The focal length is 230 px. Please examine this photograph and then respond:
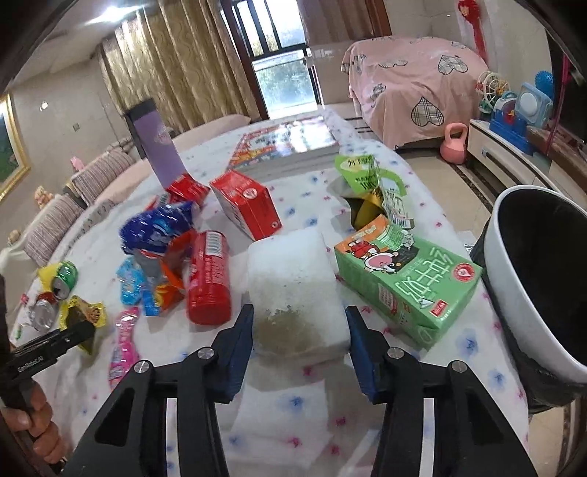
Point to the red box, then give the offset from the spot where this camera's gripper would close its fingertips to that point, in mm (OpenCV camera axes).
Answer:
(246, 206), offset (-44, -75, 53)

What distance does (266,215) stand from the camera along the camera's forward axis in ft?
0.652

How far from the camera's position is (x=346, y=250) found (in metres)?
0.138

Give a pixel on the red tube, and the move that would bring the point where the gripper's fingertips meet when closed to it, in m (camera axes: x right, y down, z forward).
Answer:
[209, 279], offset (-0.067, -0.016, 0.029)

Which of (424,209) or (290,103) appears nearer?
(424,209)

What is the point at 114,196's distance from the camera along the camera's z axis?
125.9 cm

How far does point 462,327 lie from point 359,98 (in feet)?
5.942

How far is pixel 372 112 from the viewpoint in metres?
1.136

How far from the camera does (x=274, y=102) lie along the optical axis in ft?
9.751

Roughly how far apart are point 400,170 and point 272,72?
141.15 inches

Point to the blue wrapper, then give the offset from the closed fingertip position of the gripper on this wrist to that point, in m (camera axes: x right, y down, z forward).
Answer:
(158, 228), offset (-0.147, -0.061, 0.072)

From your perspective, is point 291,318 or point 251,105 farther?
point 251,105

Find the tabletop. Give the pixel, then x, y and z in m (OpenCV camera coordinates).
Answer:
(301, 415), at (0.002, 0.089, 0.100)

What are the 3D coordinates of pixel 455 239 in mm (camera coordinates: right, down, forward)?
(125, -10, 149)

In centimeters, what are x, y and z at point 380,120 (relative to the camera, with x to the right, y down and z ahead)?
(47.9, -76.3, 108.6)

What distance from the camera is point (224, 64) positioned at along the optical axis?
1.426 metres

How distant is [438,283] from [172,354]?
18.8cm

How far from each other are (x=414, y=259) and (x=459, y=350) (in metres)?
0.064

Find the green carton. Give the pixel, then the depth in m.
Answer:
(404, 283), 0.109 m

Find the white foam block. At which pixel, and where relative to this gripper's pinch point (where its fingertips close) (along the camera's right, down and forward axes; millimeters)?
[294,286], offset (-3, -19, -17)

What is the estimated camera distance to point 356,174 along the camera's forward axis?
21.1 cm

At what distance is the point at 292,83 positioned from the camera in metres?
2.741

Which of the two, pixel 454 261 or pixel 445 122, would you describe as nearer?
pixel 454 261
